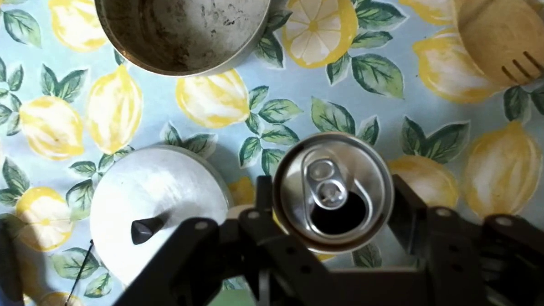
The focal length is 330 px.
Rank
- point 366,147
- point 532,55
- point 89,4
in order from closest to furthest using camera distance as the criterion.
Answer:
point 366,147
point 532,55
point 89,4

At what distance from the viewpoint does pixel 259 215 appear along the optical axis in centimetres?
12.3

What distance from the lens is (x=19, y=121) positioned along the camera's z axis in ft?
1.226

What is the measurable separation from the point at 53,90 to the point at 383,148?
357 mm

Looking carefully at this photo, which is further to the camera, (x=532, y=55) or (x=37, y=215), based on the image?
(x=37, y=215)

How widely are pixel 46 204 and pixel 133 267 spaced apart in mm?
132

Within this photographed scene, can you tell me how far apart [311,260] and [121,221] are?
292 mm

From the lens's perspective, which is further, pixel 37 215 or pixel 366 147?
pixel 37 215

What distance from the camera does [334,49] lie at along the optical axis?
1.059 feet

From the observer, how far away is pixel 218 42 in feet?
1.101

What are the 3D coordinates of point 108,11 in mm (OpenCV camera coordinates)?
(-150, -130, 306)

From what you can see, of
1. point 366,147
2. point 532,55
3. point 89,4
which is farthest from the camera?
point 89,4

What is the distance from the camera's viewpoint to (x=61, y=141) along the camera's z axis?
1.202 feet

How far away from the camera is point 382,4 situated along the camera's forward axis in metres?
0.315

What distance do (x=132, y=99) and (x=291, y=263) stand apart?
12.45 inches

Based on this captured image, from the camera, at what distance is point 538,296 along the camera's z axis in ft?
0.353

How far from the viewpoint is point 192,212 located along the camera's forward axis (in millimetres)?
323

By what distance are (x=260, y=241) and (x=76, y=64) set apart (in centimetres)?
35.7

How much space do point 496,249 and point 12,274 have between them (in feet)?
1.473

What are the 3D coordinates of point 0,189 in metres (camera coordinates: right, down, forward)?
(-0.310, 0.042, 0.379)

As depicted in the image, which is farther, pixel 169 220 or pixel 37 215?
pixel 37 215

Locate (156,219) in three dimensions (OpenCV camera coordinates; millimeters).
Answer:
(-111, 64, 321)

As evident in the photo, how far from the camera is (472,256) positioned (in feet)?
0.305
